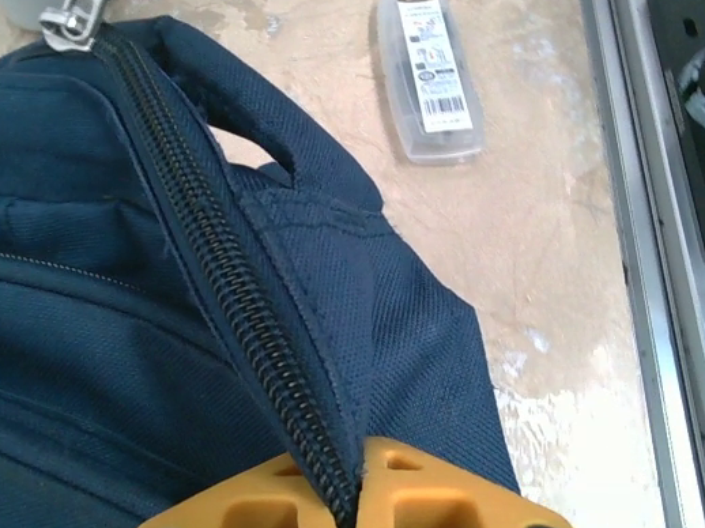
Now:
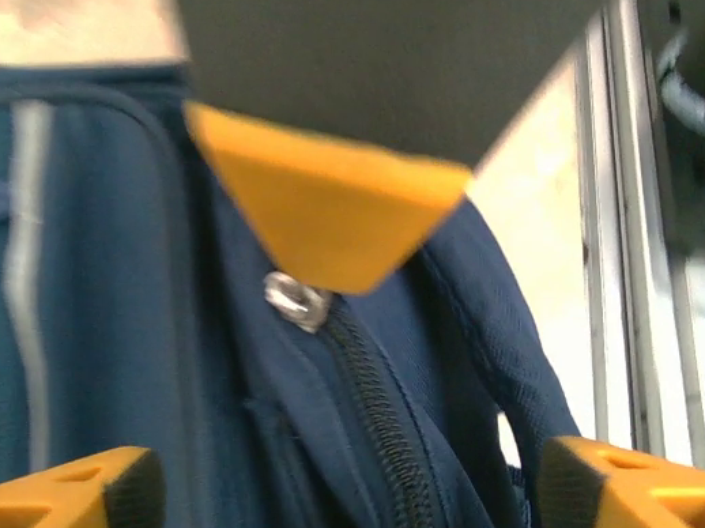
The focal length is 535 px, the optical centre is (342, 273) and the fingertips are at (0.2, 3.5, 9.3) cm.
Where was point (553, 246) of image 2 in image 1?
[592, 269]
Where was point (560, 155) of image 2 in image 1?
[589, 177]
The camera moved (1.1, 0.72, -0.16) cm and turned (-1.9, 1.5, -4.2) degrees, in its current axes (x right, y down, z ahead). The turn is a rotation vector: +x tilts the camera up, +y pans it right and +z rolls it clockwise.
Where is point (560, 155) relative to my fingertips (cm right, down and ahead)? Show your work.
Same point in image 1: (589, 177)
Lens distortion: too large to triangulate
Depth by eye ≈ 27.4 cm
Right of the camera = (x − centre x) × depth / focal length = (560 − 342) × 27.4 / 535 = 11.2 cm
Down from the camera = (y − centre y) × depth / focal length = (155 − 273) × 27.4 / 535 = -6.0 cm
From the fingertips = (right, down, depth) − fingertips = (11.2, -6.0, 27.4) − (0.2, 3.5, 9.3) = (11.0, -9.5, 18.1) cm
If I closed now, would that point be between the fingertips? no
